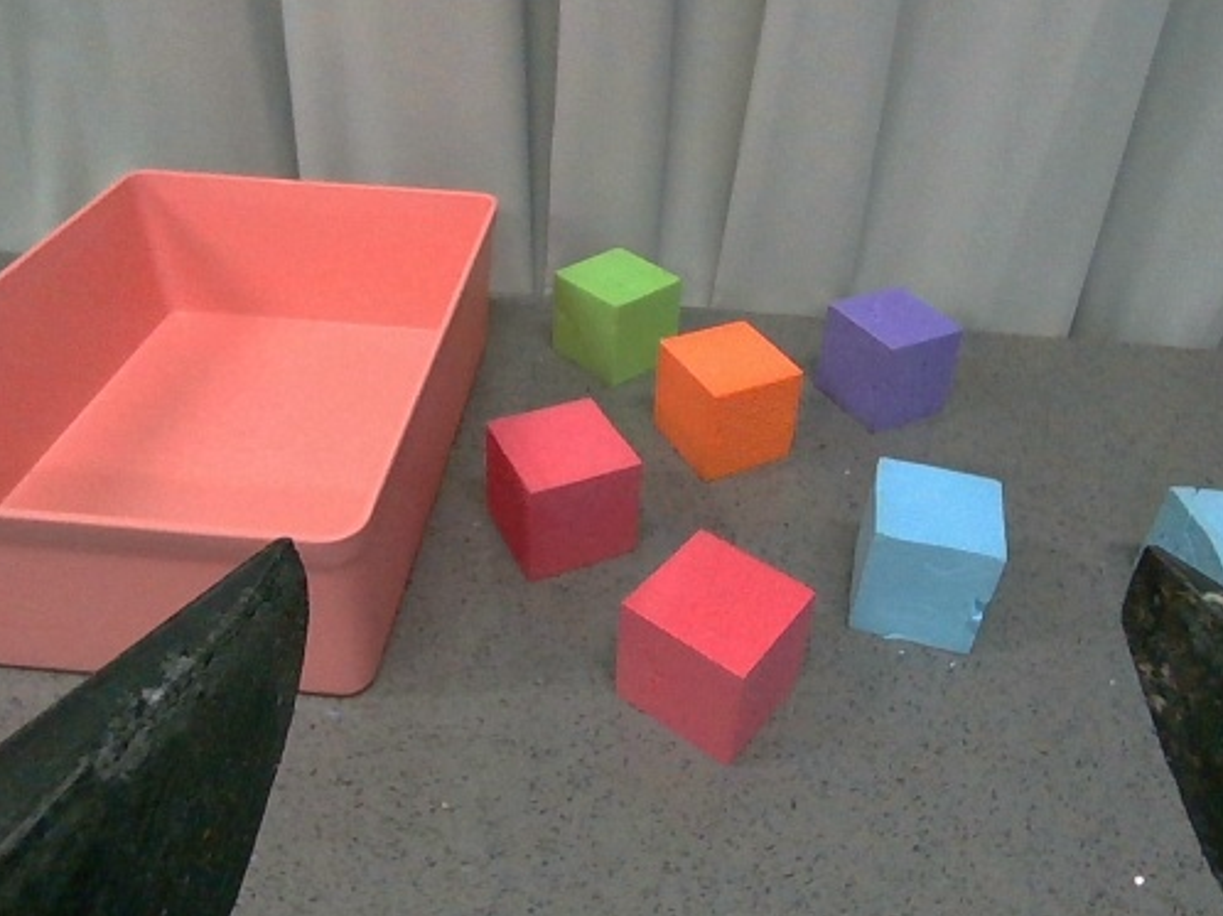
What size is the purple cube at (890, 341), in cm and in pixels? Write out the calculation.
Real span ≈ 9.3 cm
Endpoints: (873, 429), (900, 291)
Apparent span = √((900 - 873)² + (429 - 291)²) = 141 px
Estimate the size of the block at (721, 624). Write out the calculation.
Real span ≈ 7.9 cm
Endpoints: (660, 720), (761, 563)
Apparent span = √((761 - 660)² + (720 - 563)²) = 187 px
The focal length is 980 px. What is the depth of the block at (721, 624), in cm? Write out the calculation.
Distance = focal length × real span / apparent span = 980 × 7.9 / 187 = 41.4 cm
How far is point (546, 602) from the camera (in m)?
0.476
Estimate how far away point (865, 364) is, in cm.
60.4
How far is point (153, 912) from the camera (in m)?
0.074
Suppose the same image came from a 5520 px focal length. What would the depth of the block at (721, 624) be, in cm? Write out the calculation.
Distance = focal length × real span / apparent span = 5520 × 7.9 / 187 = 233.2 cm
